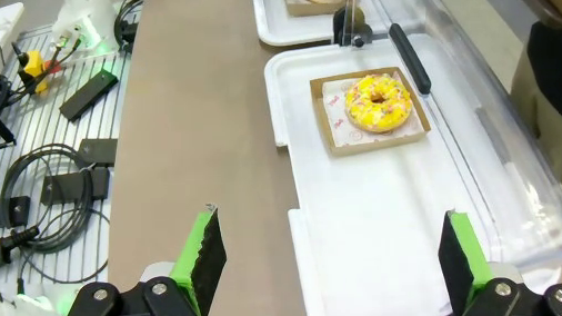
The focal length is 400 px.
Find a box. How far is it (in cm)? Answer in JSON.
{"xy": [388, 140], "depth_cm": 52.7}
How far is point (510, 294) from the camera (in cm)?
9.2
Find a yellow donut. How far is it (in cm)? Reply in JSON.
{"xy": [378, 101], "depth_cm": 57.1}
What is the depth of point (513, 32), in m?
2.03
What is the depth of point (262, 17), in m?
0.72
